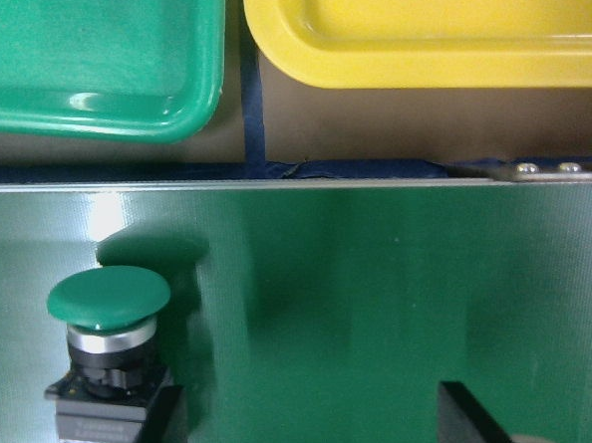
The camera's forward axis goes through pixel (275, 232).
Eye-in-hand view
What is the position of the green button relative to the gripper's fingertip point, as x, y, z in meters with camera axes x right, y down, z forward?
(-0.067, -0.036, -0.004)
